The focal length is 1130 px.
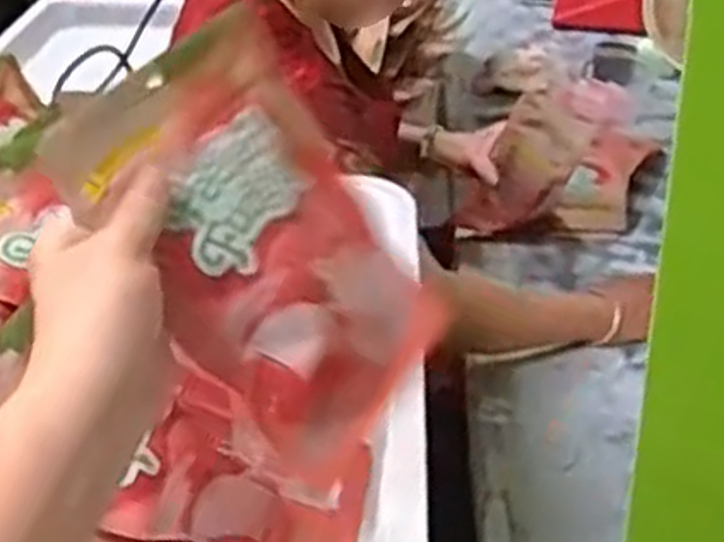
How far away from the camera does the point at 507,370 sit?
1083 mm

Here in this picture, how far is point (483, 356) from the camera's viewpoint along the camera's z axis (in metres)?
1.101

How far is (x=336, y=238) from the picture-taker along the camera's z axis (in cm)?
58.3

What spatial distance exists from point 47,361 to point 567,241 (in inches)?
36.65

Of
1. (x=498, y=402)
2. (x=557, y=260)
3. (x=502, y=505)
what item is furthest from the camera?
(x=557, y=260)

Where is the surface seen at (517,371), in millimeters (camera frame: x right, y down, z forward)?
(150, 97, 1078)

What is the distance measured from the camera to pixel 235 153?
56.1 cm

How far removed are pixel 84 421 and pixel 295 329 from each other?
14.9cm

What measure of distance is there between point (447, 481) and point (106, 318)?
25.55 inches

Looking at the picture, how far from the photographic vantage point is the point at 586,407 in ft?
3.343

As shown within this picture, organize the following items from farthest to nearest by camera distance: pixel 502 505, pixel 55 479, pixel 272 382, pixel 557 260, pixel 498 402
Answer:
pixel 557 260 → pixel 498 402 → pixel 502 505 → pixel 272 382 → pixel 55 479

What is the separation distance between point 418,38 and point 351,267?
90.0 cm

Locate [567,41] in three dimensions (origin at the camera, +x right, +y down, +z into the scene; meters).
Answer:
(0.352, -0.393, 1.923)

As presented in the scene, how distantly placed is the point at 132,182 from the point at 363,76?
68.1 centimetres

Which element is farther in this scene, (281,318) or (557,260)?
(557,260)

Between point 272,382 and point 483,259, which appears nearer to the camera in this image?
point 272,382

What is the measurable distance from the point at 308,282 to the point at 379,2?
0.514 metres

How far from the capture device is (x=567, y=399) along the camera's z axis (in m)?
1.033

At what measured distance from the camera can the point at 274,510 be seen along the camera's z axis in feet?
1.882

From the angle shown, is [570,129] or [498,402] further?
[570,129]

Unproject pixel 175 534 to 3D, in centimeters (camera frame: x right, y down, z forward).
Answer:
(-8.9, 12.5, 53.8)

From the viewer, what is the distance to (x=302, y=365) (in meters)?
0.550

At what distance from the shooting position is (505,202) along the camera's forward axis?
1.226 meters
